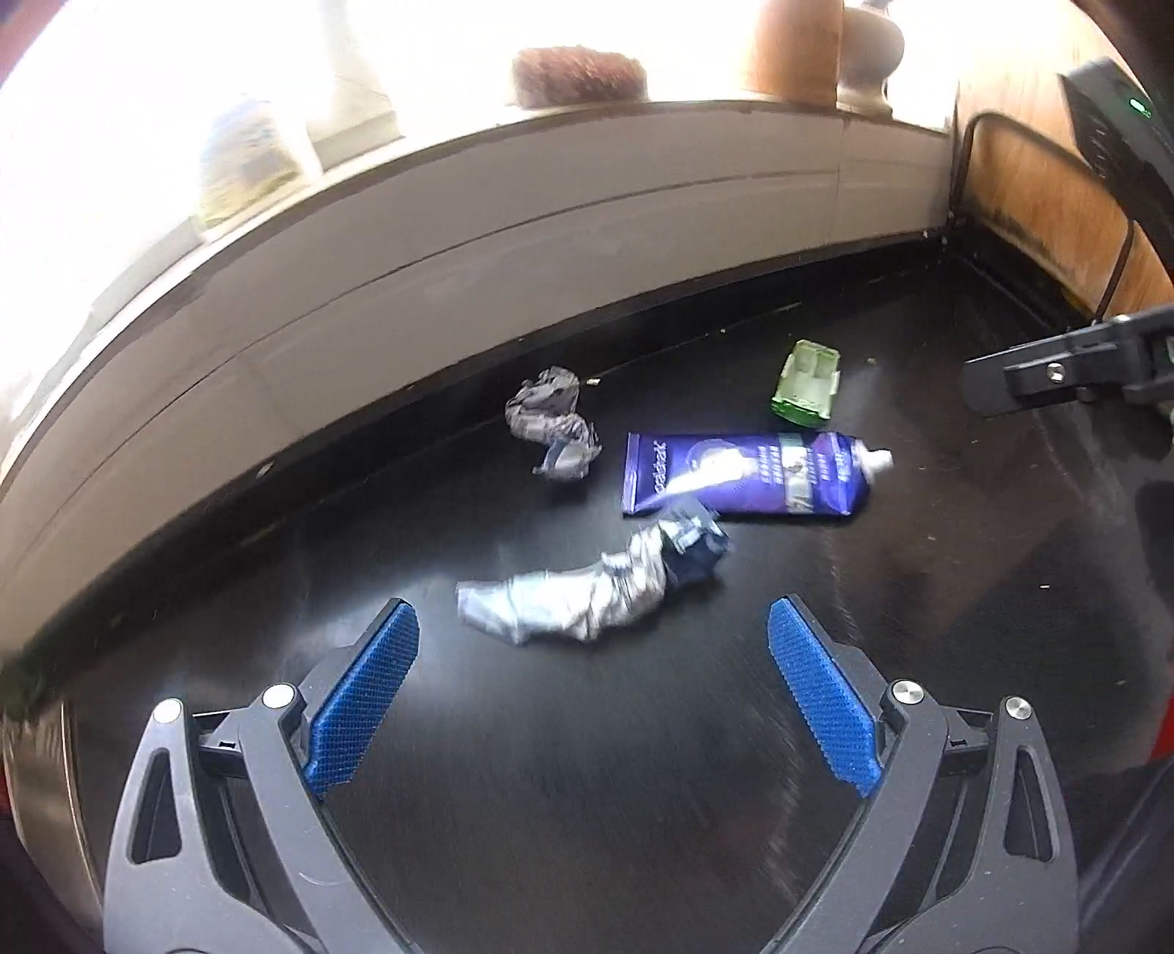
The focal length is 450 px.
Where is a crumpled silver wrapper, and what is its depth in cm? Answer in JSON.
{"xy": [588, 599], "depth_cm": 19.0}
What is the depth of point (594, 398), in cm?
28.4
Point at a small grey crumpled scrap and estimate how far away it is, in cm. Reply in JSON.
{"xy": [551, 423], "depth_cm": 23.6}
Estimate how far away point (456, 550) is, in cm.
23.0
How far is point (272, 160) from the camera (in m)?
0.146
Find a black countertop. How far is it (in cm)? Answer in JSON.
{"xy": [918, 624], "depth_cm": 17.1}
